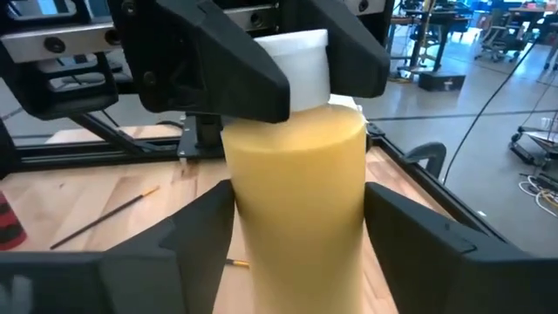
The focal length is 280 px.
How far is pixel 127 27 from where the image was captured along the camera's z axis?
0.326ft

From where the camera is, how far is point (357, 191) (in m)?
0.093

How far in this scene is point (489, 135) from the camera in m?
2.727

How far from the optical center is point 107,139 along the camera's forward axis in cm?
51.3

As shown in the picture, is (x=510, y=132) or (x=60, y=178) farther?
(x=510, y=132)

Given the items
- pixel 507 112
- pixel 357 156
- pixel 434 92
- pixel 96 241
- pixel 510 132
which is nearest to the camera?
pixel 357 156

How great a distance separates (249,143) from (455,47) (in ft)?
20.201

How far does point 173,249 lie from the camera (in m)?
0.060

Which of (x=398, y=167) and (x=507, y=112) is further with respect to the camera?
(x=507, y=112)

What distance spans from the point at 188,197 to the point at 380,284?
307 millimetres

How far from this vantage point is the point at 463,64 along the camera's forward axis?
4.821 metres

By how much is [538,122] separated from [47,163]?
3891 mm

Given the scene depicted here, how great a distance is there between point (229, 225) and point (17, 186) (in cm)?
56.9

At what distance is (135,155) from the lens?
0.539m

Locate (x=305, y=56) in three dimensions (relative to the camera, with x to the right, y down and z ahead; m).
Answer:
(0.008, -0.030, 0.082)

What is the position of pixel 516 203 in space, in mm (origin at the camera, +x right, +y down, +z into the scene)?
(1574, 295, 1834)

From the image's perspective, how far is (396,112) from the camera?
3216 millimetres

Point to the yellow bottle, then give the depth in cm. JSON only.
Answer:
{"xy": [295, 182], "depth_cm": 8.3}
